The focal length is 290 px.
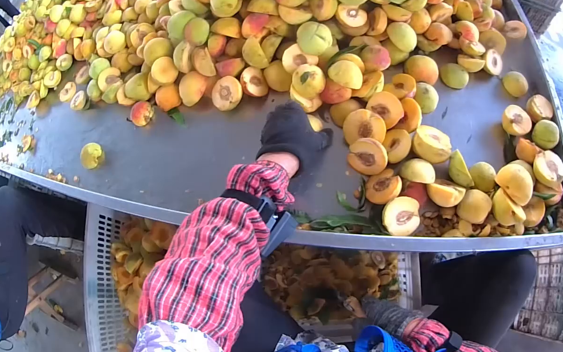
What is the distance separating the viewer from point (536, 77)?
1.462 ft

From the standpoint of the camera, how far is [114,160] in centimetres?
56.6

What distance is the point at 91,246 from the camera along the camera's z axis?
2.173ft

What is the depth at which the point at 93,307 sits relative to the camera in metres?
0.613

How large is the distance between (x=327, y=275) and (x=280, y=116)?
0.380m

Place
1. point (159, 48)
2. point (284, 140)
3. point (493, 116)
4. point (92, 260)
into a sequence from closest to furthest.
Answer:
point (284, 140)
point (493, 116)
point (159, 48)
point (92, 260)

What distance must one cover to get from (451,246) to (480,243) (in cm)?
5.0

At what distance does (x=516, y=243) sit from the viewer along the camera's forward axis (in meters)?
0.345

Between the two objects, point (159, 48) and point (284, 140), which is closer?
point (284, 140)

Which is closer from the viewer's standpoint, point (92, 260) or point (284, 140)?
point (284, 140)

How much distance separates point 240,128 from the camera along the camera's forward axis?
1.794ft

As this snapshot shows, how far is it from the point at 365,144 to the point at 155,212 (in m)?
0.358

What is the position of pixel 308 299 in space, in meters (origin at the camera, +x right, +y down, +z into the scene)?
(0.055, 0.278, 0.609)

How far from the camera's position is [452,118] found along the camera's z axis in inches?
18.80

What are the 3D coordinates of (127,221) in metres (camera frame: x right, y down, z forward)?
(-0.487, 0.148, 0.817)

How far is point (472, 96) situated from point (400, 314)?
0.447 m

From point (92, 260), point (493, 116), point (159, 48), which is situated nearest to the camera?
point (493, 116)

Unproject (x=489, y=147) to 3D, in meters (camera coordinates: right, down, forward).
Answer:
(0.398, -0.048, 0.453)

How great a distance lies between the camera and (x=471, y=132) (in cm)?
46.6

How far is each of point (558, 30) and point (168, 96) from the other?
2029mm

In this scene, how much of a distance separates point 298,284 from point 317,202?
10.39 inches

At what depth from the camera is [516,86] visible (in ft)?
1.462
